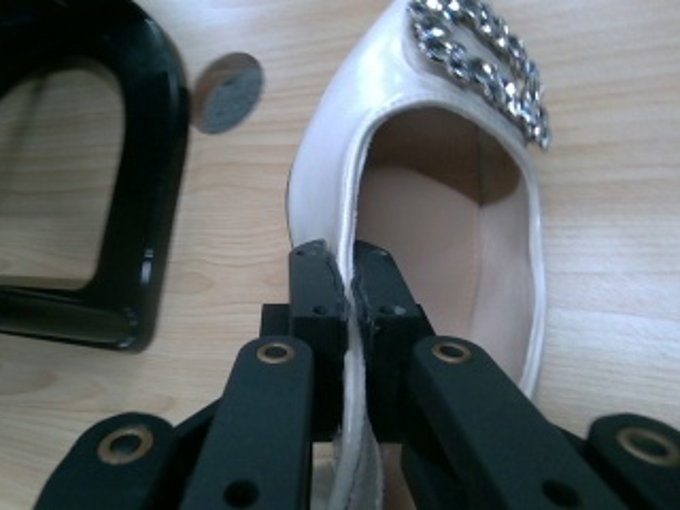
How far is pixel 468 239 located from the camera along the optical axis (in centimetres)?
17.9

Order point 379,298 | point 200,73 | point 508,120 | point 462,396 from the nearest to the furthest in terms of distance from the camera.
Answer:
point 462,396
point 379,298
point 508,120
point 200,73

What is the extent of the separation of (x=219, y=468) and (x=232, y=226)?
0.183 m

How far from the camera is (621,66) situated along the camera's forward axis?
181 millimetres

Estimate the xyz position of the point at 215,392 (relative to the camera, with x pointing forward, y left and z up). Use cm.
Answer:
(20.6, 5.7, -6.2)

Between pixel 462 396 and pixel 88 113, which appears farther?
pixel 88 113

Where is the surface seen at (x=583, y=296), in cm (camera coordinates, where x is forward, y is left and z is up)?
(16.6, -8.3, -1.4)

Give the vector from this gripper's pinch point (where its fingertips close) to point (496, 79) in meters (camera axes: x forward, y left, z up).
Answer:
(0.017, -0.044, 0.054)

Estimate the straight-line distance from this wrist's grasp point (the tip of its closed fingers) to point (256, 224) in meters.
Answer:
0.116

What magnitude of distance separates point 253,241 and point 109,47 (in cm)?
17.1

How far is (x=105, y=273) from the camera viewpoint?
9.06 inches

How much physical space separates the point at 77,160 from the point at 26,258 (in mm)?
70

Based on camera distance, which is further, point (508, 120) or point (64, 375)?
point (64, 375)

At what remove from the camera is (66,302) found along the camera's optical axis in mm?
186

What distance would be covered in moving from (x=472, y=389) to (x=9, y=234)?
0.324 meters

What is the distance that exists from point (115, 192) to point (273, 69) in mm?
108

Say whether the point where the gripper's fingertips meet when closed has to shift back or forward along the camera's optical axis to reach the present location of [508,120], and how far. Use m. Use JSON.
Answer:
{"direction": "forward", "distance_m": 0.028}

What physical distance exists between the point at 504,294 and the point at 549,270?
0.72 inches

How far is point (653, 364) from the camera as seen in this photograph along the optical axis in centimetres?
15.5

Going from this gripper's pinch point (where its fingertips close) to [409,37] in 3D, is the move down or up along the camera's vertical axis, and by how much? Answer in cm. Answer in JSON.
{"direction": "up", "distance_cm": 6.4}

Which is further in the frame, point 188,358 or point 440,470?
point 188,358

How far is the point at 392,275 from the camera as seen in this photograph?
0.097 metres

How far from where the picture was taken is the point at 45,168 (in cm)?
28.8

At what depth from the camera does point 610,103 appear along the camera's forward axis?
0.179 metres

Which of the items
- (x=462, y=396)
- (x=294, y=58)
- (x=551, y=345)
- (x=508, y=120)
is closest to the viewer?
(x=462, y=396)

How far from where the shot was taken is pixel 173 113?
0.798 feet

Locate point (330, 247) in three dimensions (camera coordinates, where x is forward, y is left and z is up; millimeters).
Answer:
(117, 3, 2)
